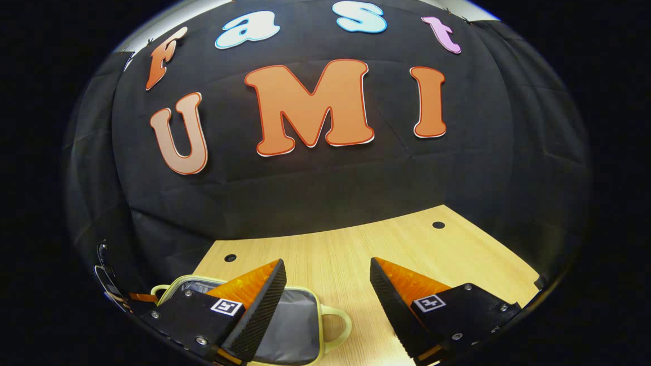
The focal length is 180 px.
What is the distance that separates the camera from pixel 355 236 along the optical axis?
66.5cm

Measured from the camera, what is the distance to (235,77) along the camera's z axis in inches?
16.01

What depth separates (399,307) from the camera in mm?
73

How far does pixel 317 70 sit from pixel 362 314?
2.451ft

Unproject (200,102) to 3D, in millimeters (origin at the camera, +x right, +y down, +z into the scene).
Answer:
(-397, -293, 422)

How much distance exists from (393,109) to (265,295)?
0.60 meters

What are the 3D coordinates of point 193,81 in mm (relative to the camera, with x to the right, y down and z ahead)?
(-431, -379, 380)

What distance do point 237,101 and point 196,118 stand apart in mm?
160

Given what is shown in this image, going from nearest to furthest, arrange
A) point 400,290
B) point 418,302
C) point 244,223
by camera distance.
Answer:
point 418,302, point 400,290, point 244,223

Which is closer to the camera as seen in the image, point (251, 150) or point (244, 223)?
point (251, 150)

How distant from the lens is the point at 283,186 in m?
0.60

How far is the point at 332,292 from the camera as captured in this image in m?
0.41

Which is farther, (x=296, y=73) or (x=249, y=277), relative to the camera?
(x=296, y=73)

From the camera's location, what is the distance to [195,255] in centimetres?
62.3

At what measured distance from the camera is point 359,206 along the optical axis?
672 mm

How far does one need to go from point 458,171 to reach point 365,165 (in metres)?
0.47

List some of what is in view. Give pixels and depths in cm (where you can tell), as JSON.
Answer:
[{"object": "open suitcase", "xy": [299, 329]}, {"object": "table", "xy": [411, 245], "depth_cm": 54.8}]

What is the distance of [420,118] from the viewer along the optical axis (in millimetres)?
531
